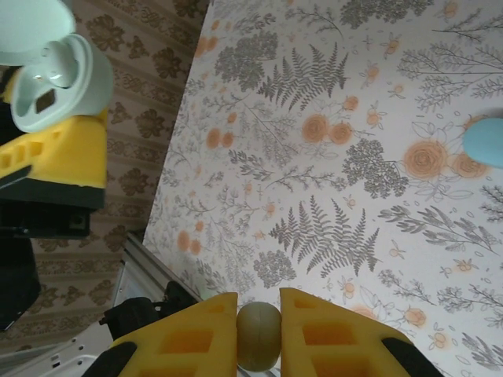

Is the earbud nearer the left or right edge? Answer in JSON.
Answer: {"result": "left"}
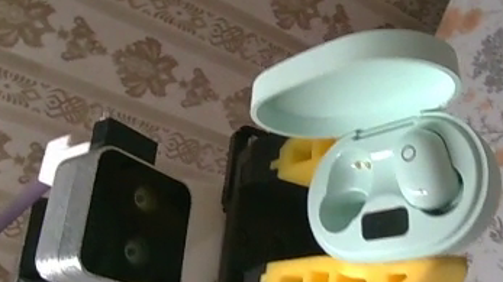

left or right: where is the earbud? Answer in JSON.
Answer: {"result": "right"}
